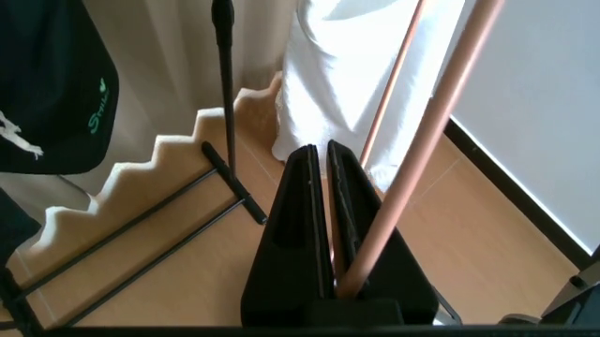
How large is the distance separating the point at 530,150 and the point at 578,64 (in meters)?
0.35

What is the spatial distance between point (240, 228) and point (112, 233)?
44.1cm

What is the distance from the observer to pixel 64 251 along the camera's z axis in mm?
1015

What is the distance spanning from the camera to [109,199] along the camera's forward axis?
110.3 centimetres

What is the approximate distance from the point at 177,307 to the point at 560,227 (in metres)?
1.49

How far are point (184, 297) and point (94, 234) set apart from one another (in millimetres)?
385

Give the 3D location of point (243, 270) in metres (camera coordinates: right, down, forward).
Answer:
(-0.190, 0.356, 1.075)

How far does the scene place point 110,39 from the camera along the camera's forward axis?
2.283ft

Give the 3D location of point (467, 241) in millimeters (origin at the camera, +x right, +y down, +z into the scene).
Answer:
(690, 295, 1226)

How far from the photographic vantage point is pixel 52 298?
95.8 centimetres

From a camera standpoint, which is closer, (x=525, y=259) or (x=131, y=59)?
(x=131, y=59)

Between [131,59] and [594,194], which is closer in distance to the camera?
[131,59]

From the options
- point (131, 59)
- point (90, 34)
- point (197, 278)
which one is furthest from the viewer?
point (197, 278)

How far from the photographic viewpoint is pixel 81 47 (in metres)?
0.44

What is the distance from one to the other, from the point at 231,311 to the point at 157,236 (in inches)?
14.47

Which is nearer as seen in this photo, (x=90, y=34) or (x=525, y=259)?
(x=90, y=34)

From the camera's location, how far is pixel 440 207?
1276 mm

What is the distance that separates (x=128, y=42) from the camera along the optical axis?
727mm

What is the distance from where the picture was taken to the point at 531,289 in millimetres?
1169

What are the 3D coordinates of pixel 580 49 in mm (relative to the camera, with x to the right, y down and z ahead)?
(833, -354, 886)

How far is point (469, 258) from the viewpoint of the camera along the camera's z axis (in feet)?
3.92

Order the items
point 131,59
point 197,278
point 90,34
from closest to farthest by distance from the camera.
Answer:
point 90,34 < point 131,59 < point 197,278

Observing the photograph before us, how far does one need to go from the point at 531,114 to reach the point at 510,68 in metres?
0.18
